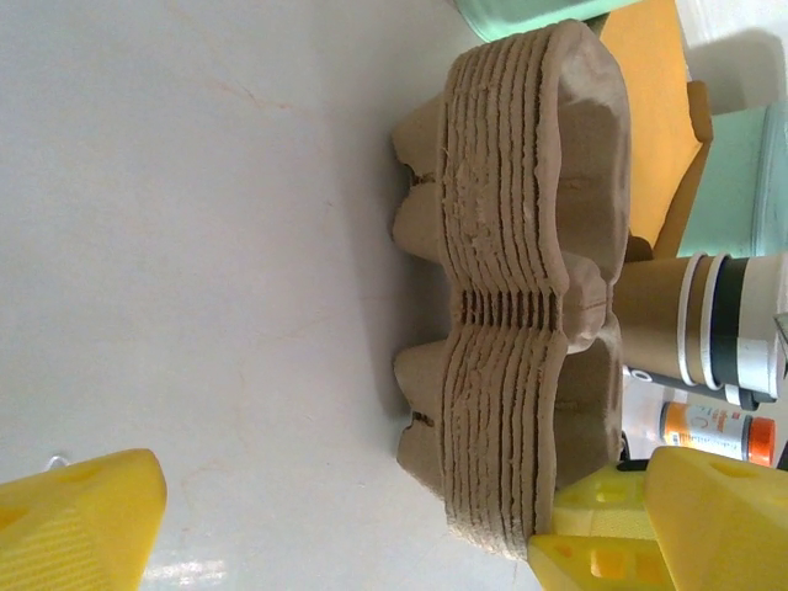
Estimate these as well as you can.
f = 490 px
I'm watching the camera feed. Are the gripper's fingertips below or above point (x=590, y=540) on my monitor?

above

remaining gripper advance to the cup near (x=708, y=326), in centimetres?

around 17.3cm

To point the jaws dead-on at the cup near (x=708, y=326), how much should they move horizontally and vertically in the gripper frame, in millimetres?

right 178mm, down 64mm

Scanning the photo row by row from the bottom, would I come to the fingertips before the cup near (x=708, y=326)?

yes

